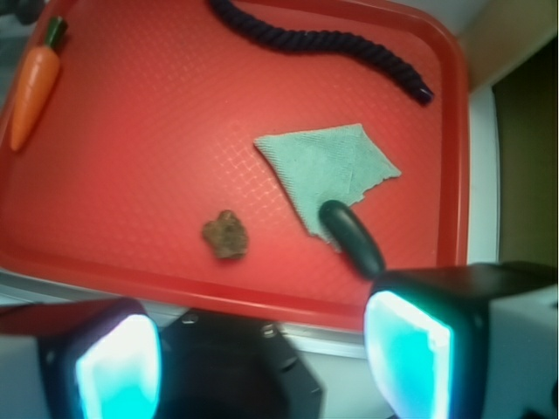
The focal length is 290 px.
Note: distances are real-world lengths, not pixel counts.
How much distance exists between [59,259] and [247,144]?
0.18 m

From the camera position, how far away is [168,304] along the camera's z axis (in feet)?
0.70

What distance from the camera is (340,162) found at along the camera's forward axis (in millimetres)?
244

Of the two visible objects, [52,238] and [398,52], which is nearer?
[52,238]

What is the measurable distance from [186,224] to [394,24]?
0.928ft

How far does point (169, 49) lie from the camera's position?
25.4cm

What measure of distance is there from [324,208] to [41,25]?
0.31 metres

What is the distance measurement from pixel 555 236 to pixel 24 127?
448 millimetres

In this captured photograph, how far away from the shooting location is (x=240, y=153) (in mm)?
244

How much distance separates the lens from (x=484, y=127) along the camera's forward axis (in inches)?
10.77

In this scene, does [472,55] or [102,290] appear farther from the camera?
[472,55]

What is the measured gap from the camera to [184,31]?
0.845 feet

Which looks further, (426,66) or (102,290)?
(426,66)

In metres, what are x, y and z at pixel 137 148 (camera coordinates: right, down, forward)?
(-0.107, -0.054, 0.238)

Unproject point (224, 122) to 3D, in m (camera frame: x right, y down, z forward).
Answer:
(-0.035, -0.078, 0.247)

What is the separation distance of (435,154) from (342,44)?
13.4cm

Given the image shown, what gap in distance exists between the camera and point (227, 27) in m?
0.26

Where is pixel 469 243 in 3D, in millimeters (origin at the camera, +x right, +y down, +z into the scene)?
(187, 27, 254)

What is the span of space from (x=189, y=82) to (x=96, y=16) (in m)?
0.12

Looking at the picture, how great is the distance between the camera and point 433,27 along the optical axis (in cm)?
27.1

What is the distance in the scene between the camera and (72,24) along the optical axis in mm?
251
